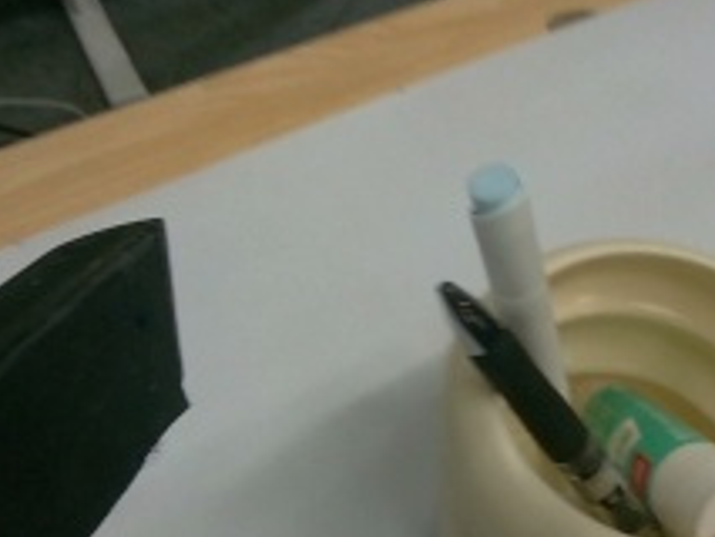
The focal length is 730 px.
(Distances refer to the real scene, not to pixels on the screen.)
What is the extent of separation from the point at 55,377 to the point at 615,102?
363mm

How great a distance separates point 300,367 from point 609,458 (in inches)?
5.57

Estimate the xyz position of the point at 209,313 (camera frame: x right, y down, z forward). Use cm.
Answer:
(-5.8, 1.8, 30.9)

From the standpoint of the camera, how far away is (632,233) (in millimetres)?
317

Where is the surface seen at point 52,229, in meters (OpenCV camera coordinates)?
(-0.136, -0.018, 0.350)

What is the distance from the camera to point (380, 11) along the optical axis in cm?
161.0

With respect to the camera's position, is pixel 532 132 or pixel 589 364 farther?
pixel 532 132

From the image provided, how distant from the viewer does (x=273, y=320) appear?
0.304m

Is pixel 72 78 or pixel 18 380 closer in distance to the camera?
pixel 18 380

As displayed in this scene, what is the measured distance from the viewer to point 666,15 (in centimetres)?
42.9

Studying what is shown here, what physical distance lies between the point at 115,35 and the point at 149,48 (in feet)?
0.224

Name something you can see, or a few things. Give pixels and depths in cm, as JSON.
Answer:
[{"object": "pale blue cap", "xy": [495, 182], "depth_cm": 13.7}, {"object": "black pen", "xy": [525, 391], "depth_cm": 15.9}, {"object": "green-and-white stick", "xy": [666, 468], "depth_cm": 16.5}]

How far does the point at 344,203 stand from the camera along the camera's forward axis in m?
0.343

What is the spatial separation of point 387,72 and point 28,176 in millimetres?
204

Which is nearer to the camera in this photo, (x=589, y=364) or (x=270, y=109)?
(x=589, y=364)

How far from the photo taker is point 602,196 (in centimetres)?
33.3

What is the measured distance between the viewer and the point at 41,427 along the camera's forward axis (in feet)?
0.230

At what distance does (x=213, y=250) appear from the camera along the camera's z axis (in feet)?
1.088
